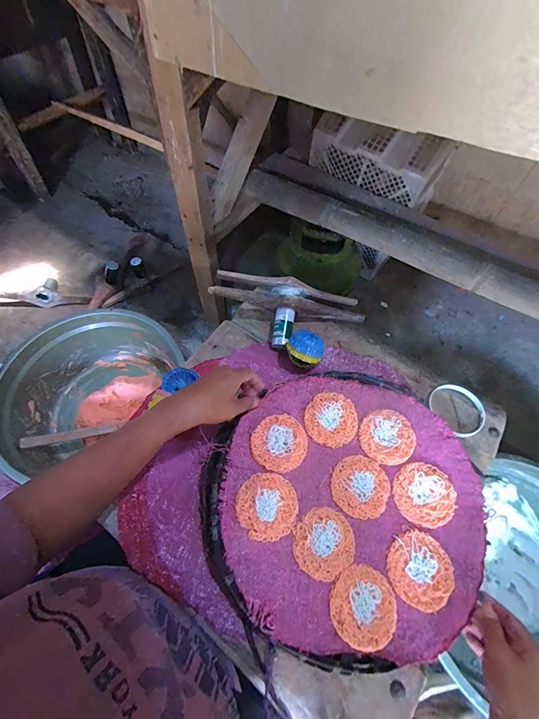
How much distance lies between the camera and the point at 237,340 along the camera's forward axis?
605 millimetres

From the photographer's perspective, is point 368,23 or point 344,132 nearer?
point 368,23

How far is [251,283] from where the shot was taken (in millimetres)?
599

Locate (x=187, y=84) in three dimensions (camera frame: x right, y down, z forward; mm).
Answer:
(-121, -406, 482)

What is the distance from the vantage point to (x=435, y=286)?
1.164 m

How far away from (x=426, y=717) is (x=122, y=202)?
1.805 metres

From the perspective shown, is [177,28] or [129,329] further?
[129,329]

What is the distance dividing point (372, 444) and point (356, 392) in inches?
3.23

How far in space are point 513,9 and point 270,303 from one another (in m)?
0.424

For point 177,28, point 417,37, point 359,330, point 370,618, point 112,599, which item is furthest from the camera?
point 359,330

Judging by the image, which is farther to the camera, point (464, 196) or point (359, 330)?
point (464, 196)

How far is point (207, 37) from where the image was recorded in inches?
16.55

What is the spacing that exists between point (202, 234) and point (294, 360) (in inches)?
14.52

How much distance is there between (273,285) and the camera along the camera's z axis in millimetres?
604

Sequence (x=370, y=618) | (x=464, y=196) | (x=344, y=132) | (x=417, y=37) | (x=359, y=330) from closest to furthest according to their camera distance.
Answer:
(x=417, y=37)
(x=370, y=618)
(x=359, y=330)
(x=344, y=132)
(x=464, y=196)

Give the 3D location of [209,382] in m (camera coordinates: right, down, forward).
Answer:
(-0.075, 0.028, 0.406)

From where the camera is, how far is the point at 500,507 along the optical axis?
2.267ft

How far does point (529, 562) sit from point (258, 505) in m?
0.687

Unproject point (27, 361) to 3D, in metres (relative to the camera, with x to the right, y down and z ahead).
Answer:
(-0.584, 0.004, 0.787)

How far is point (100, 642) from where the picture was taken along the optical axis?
0.769ft

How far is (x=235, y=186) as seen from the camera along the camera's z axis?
29.81 inches

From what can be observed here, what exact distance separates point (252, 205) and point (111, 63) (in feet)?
3.656

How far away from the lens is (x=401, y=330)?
1.063m
